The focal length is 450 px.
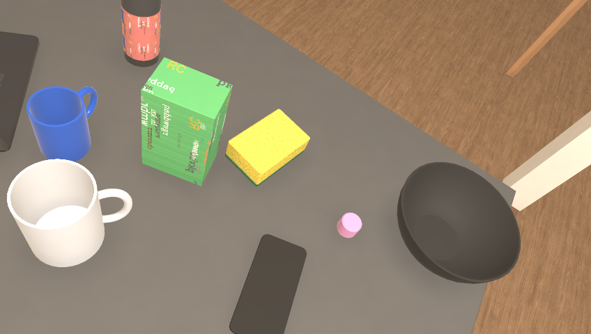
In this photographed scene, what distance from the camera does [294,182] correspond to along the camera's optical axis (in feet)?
2.34

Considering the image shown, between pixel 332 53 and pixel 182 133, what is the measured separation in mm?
1672

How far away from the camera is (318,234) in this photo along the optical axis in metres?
0.68

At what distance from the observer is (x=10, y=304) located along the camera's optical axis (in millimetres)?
517

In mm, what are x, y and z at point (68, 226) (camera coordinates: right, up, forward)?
(-240, -63, 473)

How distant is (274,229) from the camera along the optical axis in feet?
2.17

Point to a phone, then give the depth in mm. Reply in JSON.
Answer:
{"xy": [269, 288], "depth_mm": 602}

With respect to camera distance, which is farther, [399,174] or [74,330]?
[399,174]

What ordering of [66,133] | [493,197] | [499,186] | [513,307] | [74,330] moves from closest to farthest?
[74,330] < [66,133] < [493,197] < [499,186] < [513,307]

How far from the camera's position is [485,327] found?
5.168ft

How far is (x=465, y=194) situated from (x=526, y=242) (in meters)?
1.30

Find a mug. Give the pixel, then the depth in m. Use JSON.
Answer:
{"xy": [60, 112], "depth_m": 0.628}

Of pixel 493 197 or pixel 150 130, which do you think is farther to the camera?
pixel 493 197

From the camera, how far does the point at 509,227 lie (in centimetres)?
70.1

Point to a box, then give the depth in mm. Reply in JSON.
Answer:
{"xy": [182, 120], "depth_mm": 552}

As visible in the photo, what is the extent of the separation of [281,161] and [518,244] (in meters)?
0.38

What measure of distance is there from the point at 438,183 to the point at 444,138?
4.505 ft

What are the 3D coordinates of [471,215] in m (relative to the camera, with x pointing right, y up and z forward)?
(0.294, -0.081, 0.746)

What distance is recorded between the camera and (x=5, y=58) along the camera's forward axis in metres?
0.68

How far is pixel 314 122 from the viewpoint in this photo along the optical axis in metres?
0.79
